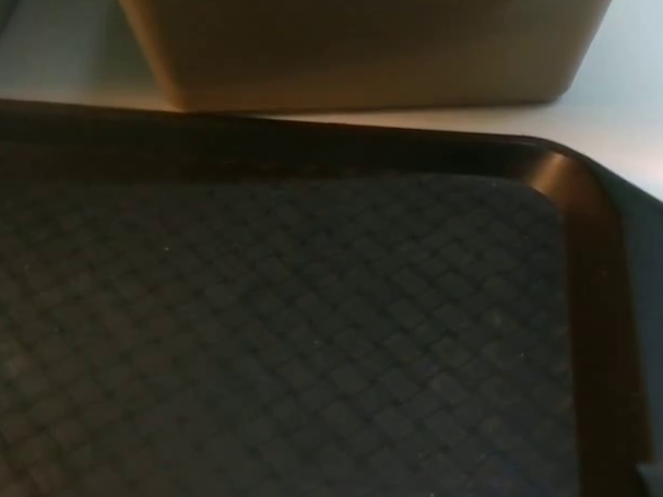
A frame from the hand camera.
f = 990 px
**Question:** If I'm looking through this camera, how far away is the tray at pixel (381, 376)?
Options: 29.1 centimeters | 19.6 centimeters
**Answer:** 29.1 centimeters

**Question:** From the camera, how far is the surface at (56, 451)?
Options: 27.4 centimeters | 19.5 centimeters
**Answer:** 27.4 centimeters

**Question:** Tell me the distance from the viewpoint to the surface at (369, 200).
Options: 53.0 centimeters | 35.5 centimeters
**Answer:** 35.5 centimeters

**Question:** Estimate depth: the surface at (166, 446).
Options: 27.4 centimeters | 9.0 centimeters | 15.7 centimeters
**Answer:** 27.4 centimeters

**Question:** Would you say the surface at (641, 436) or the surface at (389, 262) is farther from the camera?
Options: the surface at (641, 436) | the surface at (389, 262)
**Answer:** the surface at (389, 262)

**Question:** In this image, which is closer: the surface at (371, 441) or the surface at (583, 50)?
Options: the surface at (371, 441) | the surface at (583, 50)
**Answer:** the surface at (371, 441)

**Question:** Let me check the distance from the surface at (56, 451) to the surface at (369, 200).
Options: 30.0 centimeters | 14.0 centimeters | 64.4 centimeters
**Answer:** 14.0 centimeters

